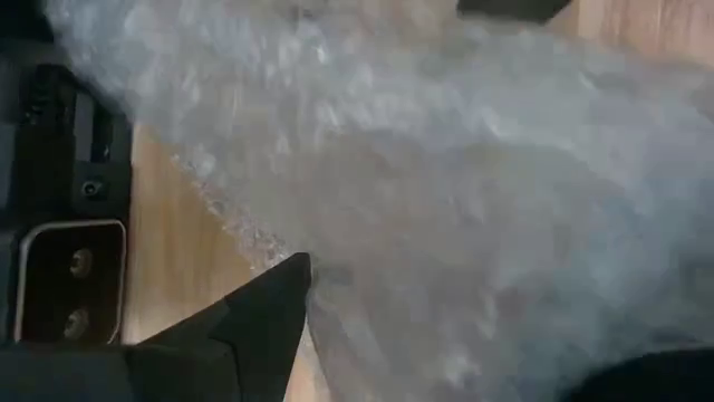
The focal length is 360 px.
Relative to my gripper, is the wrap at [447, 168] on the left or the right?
right
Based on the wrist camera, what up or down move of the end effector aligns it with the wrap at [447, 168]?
0.018 meters up
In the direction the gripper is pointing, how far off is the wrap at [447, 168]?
about 0.045 meters
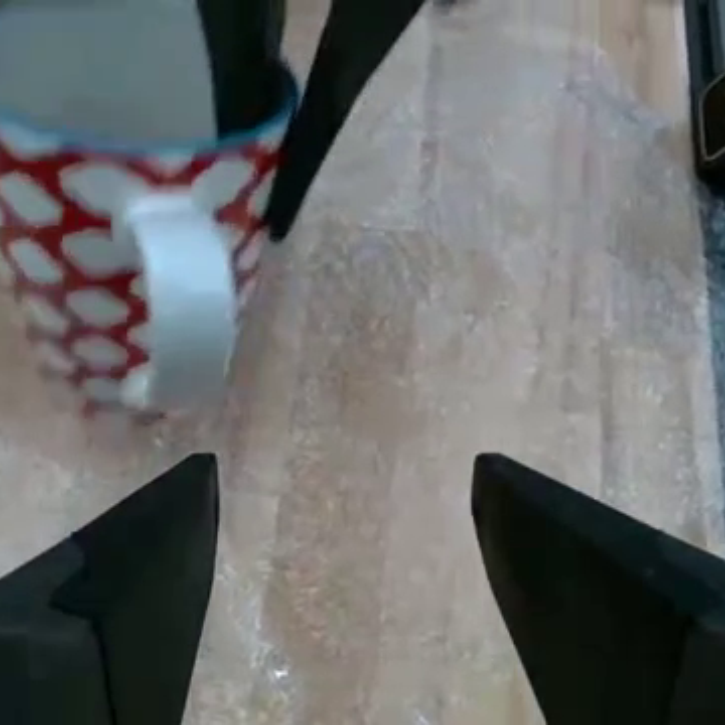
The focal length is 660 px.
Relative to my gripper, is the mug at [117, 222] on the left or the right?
left
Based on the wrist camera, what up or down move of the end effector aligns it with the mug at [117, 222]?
0.037 meters up
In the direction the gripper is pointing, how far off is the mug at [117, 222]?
about 0.043 meters
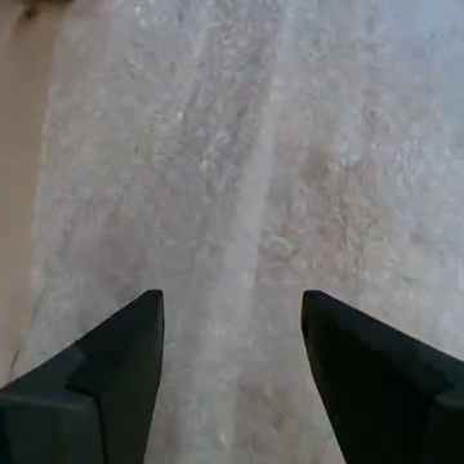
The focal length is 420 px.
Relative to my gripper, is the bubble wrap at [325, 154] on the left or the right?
right
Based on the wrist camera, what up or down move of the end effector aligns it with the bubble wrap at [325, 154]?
0.025 meters up
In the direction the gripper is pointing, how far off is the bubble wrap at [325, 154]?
about 0.099 meters
